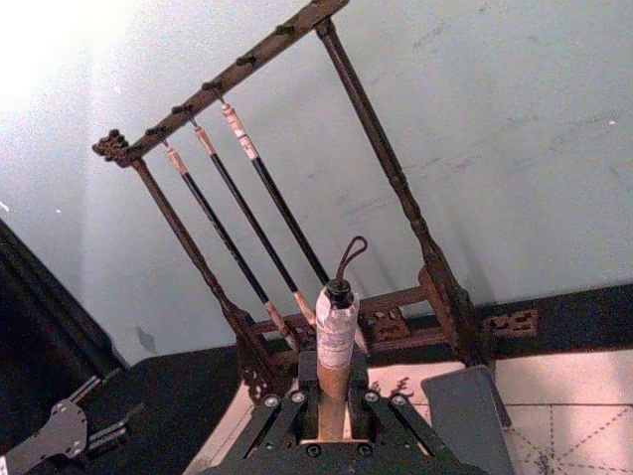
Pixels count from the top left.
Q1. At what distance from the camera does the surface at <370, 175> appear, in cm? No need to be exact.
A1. Around 44 cm.

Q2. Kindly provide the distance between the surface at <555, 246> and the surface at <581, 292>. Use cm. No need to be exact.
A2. Around 5 cm.

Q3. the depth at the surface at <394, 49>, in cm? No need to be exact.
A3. Around 36 cm.

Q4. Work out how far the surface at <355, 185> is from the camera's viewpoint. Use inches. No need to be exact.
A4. Around 18 in.

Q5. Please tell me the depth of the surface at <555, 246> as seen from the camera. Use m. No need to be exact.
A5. Around 0.39 m.

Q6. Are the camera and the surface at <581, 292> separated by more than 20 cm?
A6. Yes.

